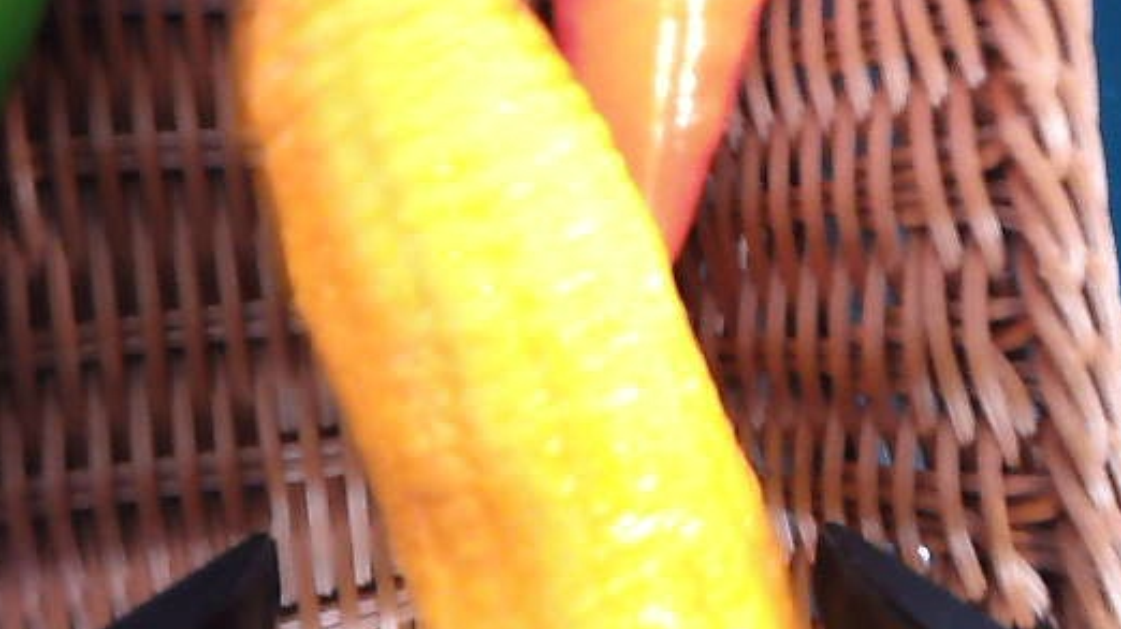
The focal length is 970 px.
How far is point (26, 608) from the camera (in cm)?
13.6
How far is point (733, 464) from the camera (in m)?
0.119
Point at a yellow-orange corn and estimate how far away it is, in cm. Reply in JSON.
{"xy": [516, 451], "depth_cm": 11.2}
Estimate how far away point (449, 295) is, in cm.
11.1
